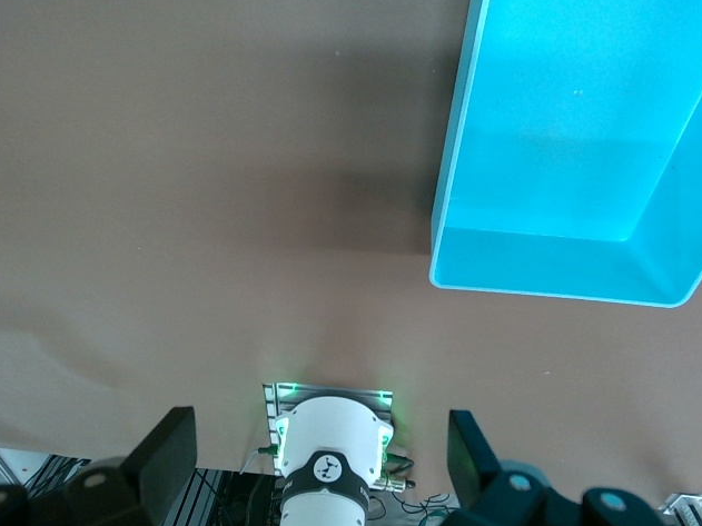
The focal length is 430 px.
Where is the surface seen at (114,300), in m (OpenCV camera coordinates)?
(-0.317, 0.051, 0.575)

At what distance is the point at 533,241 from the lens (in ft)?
1.512

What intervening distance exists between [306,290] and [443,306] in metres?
0.172

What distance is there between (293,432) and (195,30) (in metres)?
0.520

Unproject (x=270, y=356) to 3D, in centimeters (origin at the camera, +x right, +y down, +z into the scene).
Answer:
(-11.4, 13.3, 61.4)

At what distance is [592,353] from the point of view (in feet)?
1.853

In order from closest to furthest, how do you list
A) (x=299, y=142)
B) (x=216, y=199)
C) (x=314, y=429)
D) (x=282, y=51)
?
1. (x=282, y=51)
2. (x=299, y=142)
3. (x=216, y=199)
4. (x=314, y=429)

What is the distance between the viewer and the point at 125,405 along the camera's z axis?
70.8 centimetres

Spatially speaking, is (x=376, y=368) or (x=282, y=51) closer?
(x=282, y=51)

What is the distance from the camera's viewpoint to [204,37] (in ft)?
1.263

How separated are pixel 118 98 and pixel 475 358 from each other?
1.712ft

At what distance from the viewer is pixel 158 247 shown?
51.9cm

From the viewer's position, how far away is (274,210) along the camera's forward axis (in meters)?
0.480

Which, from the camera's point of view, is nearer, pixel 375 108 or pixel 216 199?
pixel 375 108

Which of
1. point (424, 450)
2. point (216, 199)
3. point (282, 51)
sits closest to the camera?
point (282, 51)

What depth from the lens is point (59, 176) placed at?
0.475 metres

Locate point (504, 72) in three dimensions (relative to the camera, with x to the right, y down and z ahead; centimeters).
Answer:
(13.8, -17.1, 38.3)

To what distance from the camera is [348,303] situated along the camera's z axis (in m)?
0.546

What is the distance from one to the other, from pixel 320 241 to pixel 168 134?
0.195 metres

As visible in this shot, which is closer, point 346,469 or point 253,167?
point 253,167

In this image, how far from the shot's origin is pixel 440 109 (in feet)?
1.331

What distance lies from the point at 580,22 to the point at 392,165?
0.200 m

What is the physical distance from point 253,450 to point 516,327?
19.79 inches
